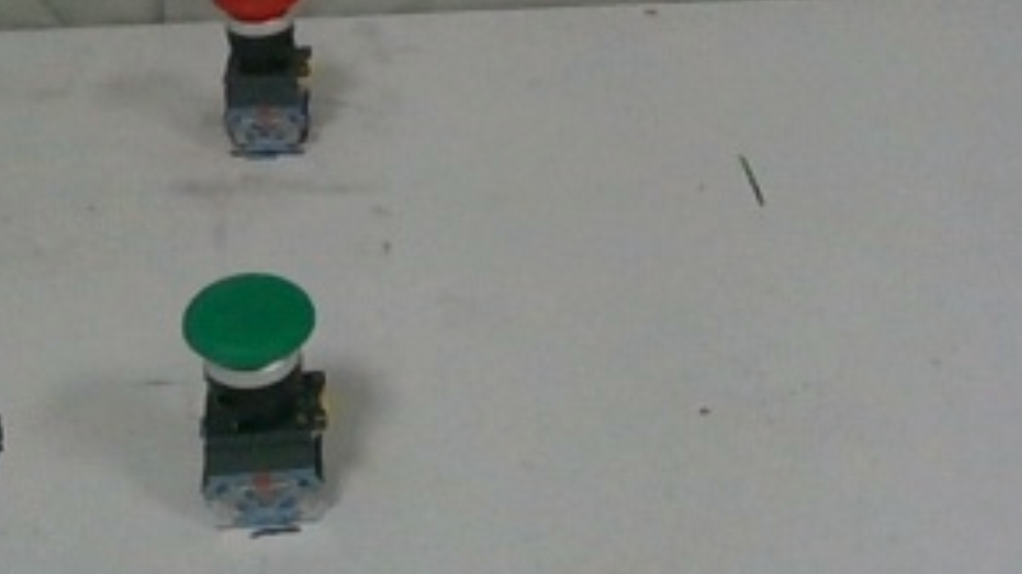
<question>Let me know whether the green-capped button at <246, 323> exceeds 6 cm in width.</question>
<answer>no</answer>
